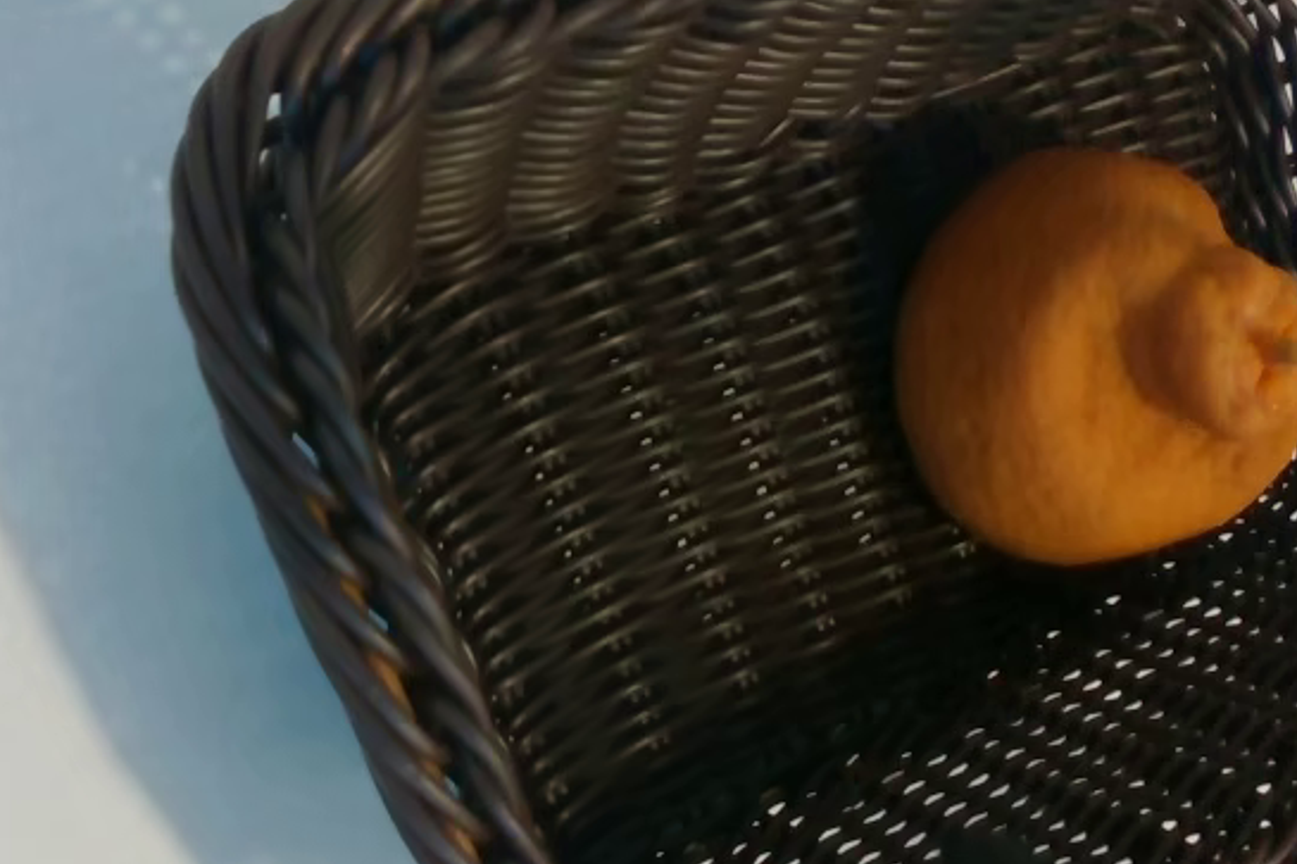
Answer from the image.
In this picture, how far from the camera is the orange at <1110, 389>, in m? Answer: Around 0.176 m.
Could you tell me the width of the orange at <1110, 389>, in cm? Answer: That'd be about 6.3 cm.
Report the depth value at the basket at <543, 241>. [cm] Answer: Close to 17.2 cm.
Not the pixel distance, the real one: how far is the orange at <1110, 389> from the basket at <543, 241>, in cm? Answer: Straight line: 8.3 cm.
